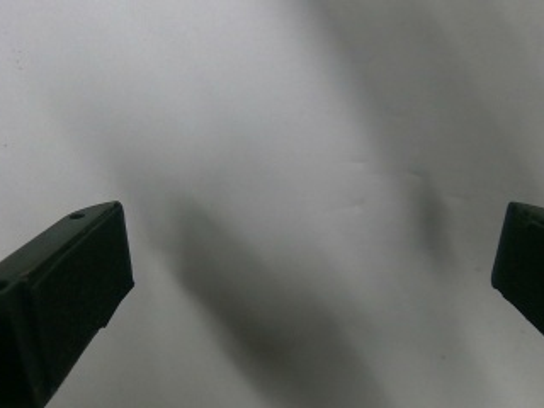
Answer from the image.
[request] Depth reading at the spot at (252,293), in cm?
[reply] 11.6 cm.
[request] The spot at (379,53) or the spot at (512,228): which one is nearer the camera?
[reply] The spot at (512,228).
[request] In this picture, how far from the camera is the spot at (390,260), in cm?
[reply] 11.3 cm.
